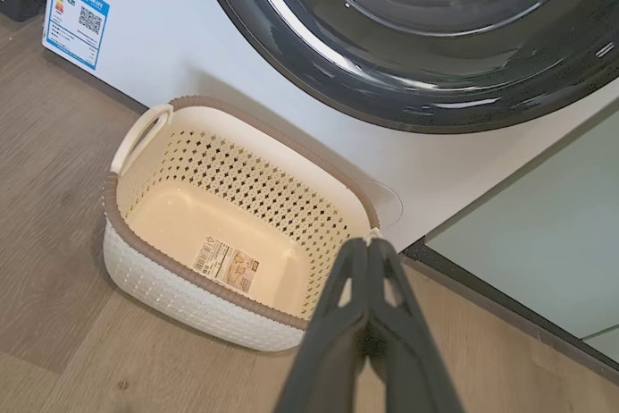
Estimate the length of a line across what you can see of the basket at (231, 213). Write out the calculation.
Actual size ≈ 23.4 cm
Edge pixels: (171, 317), (277, 136)
Size in pixels = sqrt((277 - 171)^2 + (317 - 136)^2) = 210 px
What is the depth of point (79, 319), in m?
0.43
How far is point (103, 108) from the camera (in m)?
0.58
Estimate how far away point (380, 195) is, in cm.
63.5
